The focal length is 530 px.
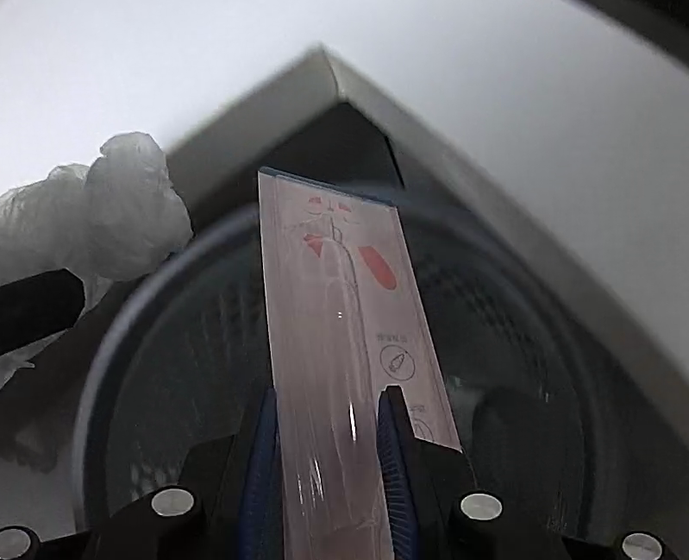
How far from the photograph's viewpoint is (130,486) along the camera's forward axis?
26.4 centimetres

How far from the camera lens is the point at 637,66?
168mm

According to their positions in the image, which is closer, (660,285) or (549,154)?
(660,285)

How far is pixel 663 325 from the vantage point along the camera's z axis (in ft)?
0.42

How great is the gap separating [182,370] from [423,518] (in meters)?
0.25

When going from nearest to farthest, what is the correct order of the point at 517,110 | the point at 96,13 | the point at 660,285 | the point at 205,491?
the point at 205,491
the point at 660,285
the point at 517,110
the point at 96,13

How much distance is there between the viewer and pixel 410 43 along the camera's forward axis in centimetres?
20.5

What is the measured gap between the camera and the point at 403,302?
0.17m

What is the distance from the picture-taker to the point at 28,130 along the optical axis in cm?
27.7

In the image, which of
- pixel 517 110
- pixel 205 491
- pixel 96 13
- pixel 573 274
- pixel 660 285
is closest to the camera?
pixel 205 491

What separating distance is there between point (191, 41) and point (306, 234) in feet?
0.54

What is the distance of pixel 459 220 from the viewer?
0.23 meters

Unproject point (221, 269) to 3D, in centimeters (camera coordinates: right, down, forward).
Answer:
(-6.7, -0.6, 28.5)

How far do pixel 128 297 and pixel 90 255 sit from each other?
0.14 m

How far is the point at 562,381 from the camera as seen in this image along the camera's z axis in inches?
8.16

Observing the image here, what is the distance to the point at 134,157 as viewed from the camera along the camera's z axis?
143 mm

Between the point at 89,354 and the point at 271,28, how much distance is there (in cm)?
20.9

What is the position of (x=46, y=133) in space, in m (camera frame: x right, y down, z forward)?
(-0.174, -0.086, 0.267)

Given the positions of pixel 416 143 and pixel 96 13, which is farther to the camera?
pixel 96 13

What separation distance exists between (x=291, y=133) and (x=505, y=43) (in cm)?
11.2

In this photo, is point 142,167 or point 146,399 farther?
point 146,399

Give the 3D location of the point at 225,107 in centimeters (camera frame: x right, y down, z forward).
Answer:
(-5.2, -7.6, 22.2)

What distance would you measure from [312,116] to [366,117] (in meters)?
0.03
